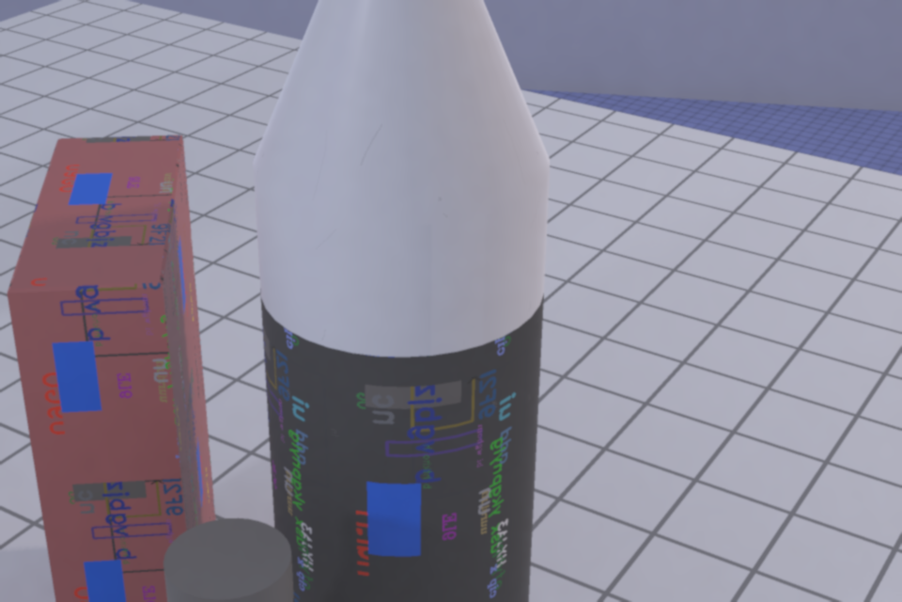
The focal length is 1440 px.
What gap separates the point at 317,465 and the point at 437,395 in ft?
0.134

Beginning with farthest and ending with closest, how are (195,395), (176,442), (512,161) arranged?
(195,395) > (176,442) > (512,161)

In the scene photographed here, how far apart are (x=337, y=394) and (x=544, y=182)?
7.4 centimetres

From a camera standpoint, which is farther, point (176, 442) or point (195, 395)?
point (195, 395)

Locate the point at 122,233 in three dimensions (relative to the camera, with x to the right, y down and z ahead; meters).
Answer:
(-0.089, -0.018, 0.389)

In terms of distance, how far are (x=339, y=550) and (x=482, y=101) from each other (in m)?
0.129

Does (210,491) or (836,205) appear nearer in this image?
(210,491)

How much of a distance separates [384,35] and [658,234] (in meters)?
0.438

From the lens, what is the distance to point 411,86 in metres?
0.332

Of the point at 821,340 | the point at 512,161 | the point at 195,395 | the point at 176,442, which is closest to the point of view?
the point at 512,161

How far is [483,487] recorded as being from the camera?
1.250 ft

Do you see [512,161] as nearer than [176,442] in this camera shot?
Yes

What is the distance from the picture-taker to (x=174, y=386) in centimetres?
38.5

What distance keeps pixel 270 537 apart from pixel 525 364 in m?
0.081

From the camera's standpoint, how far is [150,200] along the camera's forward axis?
1.336 feet

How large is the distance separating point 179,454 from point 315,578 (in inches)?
1.99

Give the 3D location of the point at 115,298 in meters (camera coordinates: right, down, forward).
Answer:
(-0.085, -0.001, 0.365)

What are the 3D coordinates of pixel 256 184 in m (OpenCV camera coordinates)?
(-0.049, -0.029, 0.360)

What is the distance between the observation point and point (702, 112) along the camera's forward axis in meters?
3.317

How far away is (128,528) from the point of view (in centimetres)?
40.0

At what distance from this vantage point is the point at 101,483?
392 millimetres

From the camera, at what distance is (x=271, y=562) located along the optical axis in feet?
1.110

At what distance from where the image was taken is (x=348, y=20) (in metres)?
0.334
